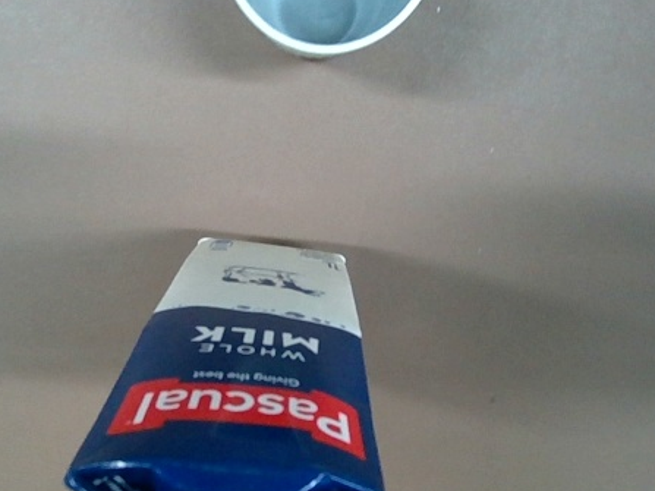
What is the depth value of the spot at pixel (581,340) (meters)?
0.358 meters
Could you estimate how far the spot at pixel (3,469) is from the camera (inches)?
14.3 inches
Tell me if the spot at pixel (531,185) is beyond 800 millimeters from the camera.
no
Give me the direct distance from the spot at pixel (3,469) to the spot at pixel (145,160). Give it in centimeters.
24.0 centimeters
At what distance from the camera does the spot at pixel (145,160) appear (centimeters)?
31.7 centimeters
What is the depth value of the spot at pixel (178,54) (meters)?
0.304 meters
